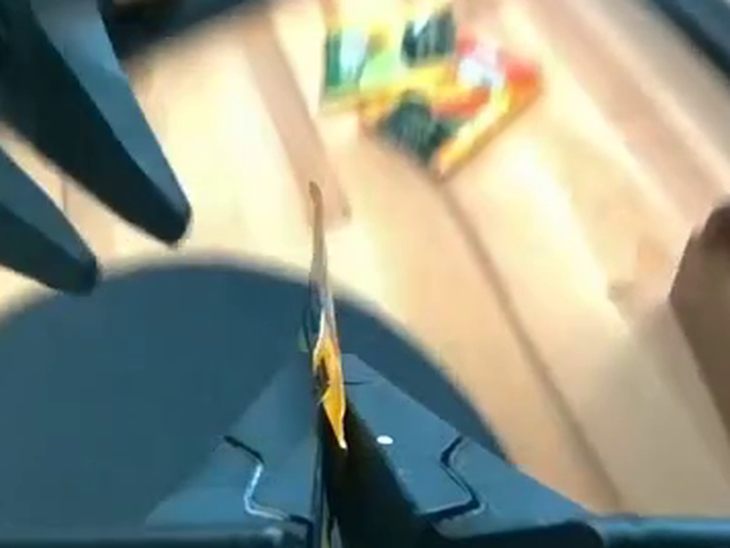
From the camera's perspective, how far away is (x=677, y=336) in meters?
0.28

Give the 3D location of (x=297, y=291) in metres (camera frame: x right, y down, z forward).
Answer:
(-0.034, 0.009, 0.327)

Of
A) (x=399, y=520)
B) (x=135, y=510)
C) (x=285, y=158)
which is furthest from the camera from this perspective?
(x=285, y=158)

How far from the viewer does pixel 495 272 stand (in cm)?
31.2

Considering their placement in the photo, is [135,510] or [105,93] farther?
[135,510]

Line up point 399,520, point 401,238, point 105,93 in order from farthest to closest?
1. point 401,238
2. point 105,93
3. point 399,520

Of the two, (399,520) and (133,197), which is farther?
(133,197)

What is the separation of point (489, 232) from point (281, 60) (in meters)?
0.19

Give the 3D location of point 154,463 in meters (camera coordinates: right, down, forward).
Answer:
(-0.097, 0.087, 0.295)

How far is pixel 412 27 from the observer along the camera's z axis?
0.40 metres

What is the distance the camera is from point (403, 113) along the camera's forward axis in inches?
14.49

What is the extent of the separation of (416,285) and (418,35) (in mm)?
163

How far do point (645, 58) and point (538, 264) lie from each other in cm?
13.0

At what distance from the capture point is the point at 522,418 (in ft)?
0.91

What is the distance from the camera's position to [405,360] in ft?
0.97

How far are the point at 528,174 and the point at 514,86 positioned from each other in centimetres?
5.5

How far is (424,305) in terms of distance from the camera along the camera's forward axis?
1.020 ft

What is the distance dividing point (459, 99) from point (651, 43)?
0.10 meters

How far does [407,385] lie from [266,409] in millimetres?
214

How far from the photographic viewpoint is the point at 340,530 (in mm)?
95

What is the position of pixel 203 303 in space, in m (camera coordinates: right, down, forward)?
(-0.083, 0.015, 0.334)

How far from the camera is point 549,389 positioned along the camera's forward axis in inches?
11.05
